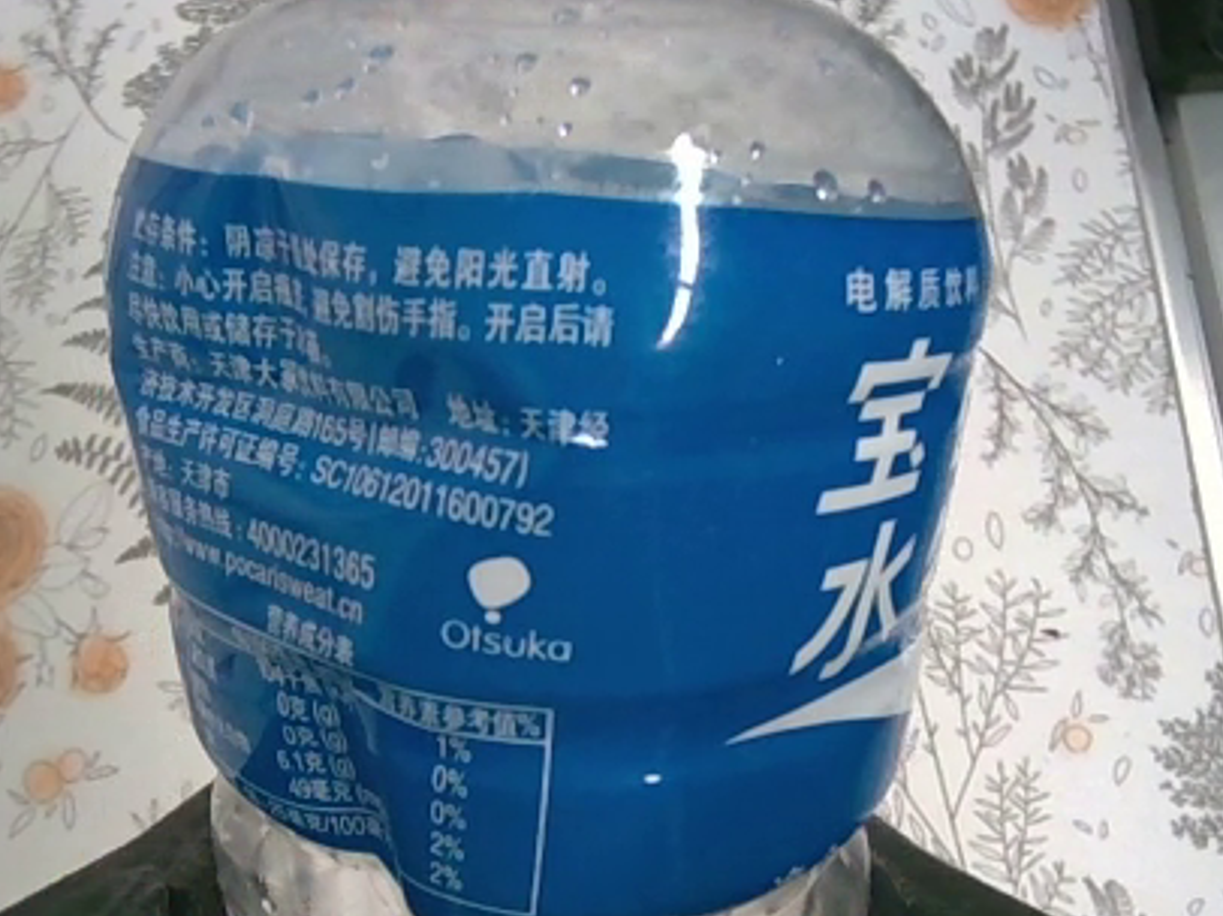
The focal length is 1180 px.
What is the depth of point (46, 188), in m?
0.408
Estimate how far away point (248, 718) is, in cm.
8.2
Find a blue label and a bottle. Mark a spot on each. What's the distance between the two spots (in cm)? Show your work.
Blue label: at (546, 492), depth ≈ 6.3 cm
Bottle: at (546, 266), depth ≈ 5.9 cm
Offset across the image ≈ 1.1 cm
Depth offset = 6.3 - 5.9 = 0.4 cm
Distance = sqrt(offset across the image^2 + depth offset^2) = sqrt(1.1^2 + 0.4^2) = 1.2 cm
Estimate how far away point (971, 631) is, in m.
0.341
